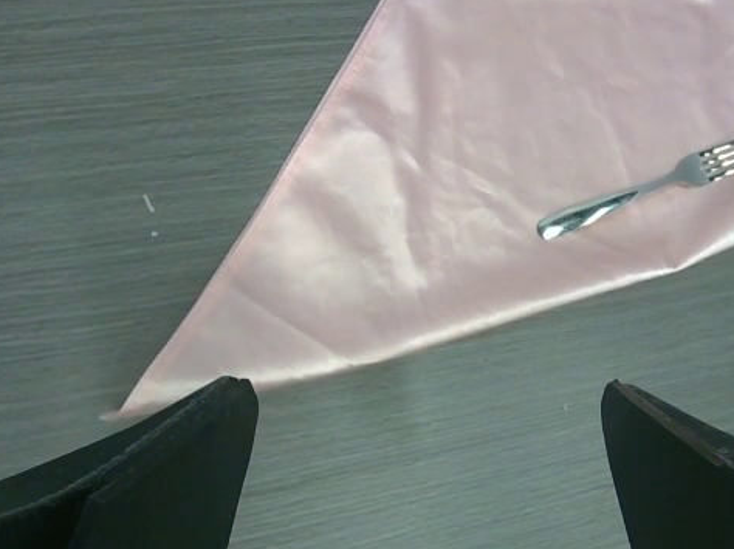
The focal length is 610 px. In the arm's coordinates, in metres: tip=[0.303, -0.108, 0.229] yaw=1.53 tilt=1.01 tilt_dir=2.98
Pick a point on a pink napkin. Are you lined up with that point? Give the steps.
Pink napkin: at (517, 84)
Spot straight below the gripper: (361, 393)
Error right in the image ≈ 0.096 m
Error up in the image ≈ 0.198 m
Image right, in the arm's axes = (cos(yaw), sin(yaw)) = (cos(1.53), sin(1.53)) = (0.041, 0.999)
Image up, in the arm's axes = (-sin(yaw), cos(yaw)) = (-0.999, 0.041)
Move = error right × image right + error up × image up = 0.096 × (0.041, 0.999) + 0.198 × (-0.999, 0.041) = (-0.194, 0.104) m
New position = tip + move = (0.303, -0.108) + (-0.194, 0.104) = (0.109, -0.004) m
Length of the move = √((-0.194)² + 0.104²) = 0.220 m
Lined up (within 0.02 m)? 0.220 ≥ 0.02, so no
